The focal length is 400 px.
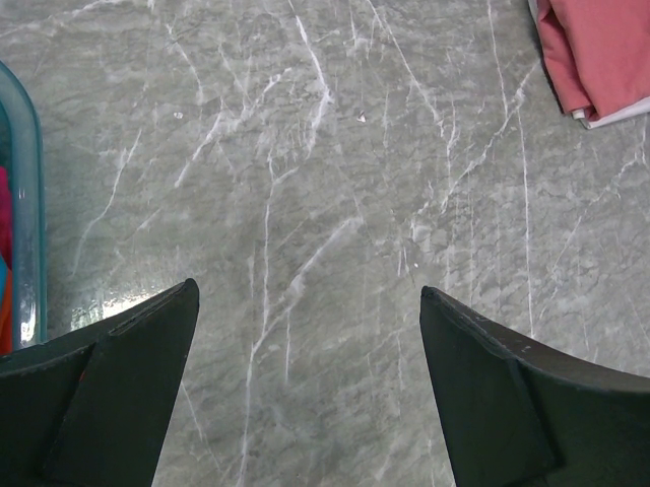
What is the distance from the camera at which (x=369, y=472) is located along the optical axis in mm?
325

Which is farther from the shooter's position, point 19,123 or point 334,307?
point 334,307

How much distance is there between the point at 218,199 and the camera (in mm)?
339

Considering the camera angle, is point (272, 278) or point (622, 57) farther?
point (622, 57)

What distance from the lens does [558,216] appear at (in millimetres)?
465

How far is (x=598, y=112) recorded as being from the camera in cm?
49.2

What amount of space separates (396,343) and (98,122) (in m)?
0.316

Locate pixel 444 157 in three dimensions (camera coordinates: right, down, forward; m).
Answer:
(0.131, -0.096, 0.430)

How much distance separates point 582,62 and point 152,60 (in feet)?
1.607

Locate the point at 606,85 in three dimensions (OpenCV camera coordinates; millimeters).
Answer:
(341, -193, 473)

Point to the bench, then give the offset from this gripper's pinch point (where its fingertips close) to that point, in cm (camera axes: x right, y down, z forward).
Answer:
(306, 152), offset (-1.0, -10.6, 22.8)

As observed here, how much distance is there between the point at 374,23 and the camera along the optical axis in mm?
444

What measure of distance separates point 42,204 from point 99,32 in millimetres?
201

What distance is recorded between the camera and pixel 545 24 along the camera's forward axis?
0.516 meters

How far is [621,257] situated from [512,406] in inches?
20.60

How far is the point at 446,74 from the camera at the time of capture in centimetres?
46.1

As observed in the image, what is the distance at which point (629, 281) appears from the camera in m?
0.478

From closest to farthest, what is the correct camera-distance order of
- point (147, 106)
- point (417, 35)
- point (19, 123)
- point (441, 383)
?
point (441, 383) → point (19, 123) → point (147, 106) → point (417, 35)
